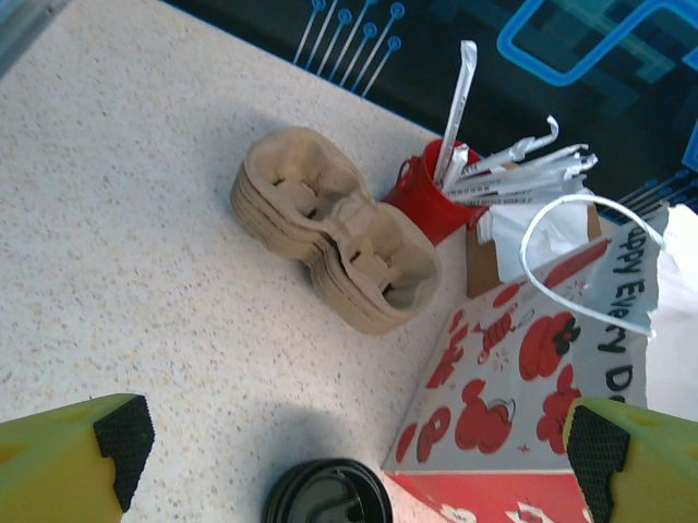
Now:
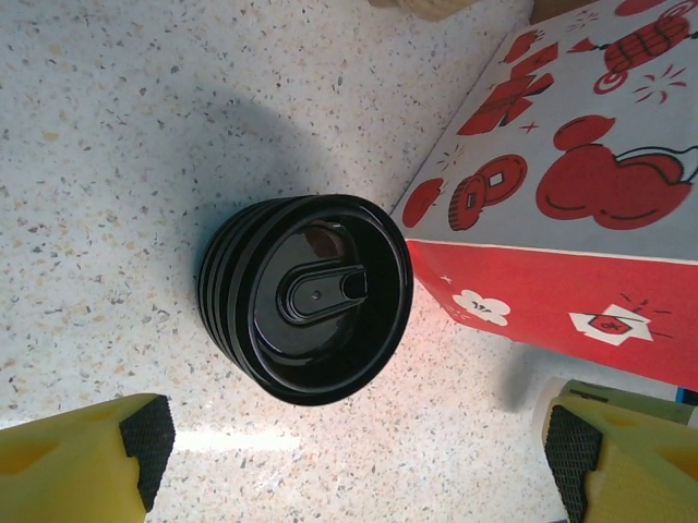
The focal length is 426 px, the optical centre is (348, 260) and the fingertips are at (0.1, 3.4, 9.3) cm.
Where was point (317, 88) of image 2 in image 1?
[325, 384]
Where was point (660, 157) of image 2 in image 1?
[501, 406]
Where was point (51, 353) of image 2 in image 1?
out of view
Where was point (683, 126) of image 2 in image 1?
[508, 386]
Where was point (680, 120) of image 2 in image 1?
[507, 382]
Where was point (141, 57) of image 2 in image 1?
[228, 395]
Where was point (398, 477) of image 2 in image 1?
out of view
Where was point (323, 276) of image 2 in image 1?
[332, 509]
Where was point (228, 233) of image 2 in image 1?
[276, 491]
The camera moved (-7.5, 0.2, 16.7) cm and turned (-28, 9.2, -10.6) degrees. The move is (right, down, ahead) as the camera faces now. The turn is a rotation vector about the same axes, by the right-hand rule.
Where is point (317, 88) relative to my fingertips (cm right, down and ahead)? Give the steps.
In image 1: (325, 384)
Lens distortion: small
With the camera's turn undone = (325, 384) rotated by (28, -9.2, 10.6) degrees = (252, 159)
Shift in y = 159 - 88 = 71 px
Pixels from centre = 159 - 260 = -101 px
Depth = (focal length * move down - pixels from centre * move ahead) / shift = (426 * 0.2 - (-101) * 16.7) / 71 = (85.2 - (-1686.7)) / 71 = 1771.9 / 71 = 25.0 cm
Right of the camera = (x - centre x) * depth / focal length = (317 - 348) * 25.0 / 426 = -1.8 cm
Down from the camera = (y - centre y) * depth / focal length = (88 - 260) * 25.0 / 426 = -10.1 cm
From the fingertips = (right, down, depth) - fingertips = (-1.8, -10.1, 25.0) - (0.1, 3.4, 9.3) = (-1.9, -13.5, 15.7) cm
Would the fingertips close on that exact spot? no
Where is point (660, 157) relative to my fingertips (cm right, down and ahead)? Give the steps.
In image 1: (501, 406)
Lens distortion: small
With the camera's turn undone = (501, 406) rotated by (28, -9.2, 10.6) degrees = (413, 208)
Shift in x = 413 - 660 = -247 px
Pixels from centre = 413 - 348 = 65 px
Depth = (focal length * move right - pixels from centre * move ahead) / shift = (426 * (-7.5) - 65 * 16.7) / (-247) = (-3195 - 1085.5) / (-247) = -4280.5 / (-247) = 17.3 cm
Right of the camera ≈ 12.8 cm
Down from the camera ≈ -4.3 cm
From the fingertips = (right, down, depth) - fingertips = (12.8, -4.3, 17.3) - (0.1, 3.4, 9.3) = (12.7, -7.7, 8.0) cm
Would the fingertips close on that exact spot? no
